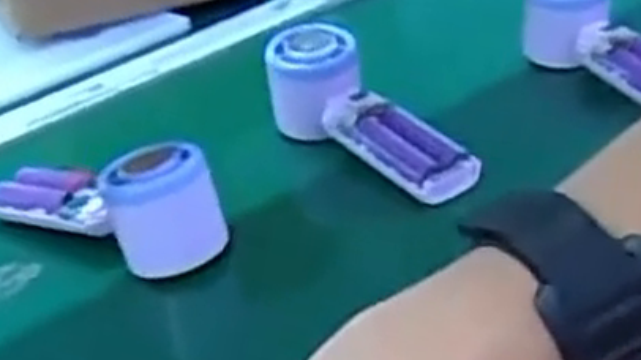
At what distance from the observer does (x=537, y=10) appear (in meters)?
0.74

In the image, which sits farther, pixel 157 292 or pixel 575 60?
pixel 575 60

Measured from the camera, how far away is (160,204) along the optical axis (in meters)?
0.59

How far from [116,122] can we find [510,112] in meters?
0.28

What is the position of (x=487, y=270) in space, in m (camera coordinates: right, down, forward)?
(0.043, 0.024, 0.299)

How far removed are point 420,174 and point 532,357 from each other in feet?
1.15

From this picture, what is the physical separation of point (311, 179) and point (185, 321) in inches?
13.07

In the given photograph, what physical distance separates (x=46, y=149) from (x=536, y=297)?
56.3 centimetres

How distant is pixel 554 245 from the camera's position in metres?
0.29

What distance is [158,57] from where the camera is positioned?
0.85 m

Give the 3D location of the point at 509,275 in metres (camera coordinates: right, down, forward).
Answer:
(0.049, 0.025, 0.296)

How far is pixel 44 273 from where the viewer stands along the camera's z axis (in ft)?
2.07

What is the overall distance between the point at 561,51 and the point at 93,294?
342mm

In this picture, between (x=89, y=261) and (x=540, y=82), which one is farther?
(x=540, y=82)

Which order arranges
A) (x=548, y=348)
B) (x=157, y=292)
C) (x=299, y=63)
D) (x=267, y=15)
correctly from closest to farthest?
1. (x=548, y=348)
2. (x=157, y=292)
3. (x=299, y=63)
4. (x=267, y=15)

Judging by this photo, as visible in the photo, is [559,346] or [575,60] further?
[575,60]

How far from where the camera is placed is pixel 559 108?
741mm

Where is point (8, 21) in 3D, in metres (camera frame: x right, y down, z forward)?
(-0.235, -0.120, 0.880)

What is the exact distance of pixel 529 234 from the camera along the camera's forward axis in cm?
29.2

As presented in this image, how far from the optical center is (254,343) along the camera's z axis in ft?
2.14

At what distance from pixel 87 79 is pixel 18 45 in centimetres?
8.5

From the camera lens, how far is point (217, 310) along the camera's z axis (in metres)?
0.63

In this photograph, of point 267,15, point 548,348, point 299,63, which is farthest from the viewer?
point 267,15
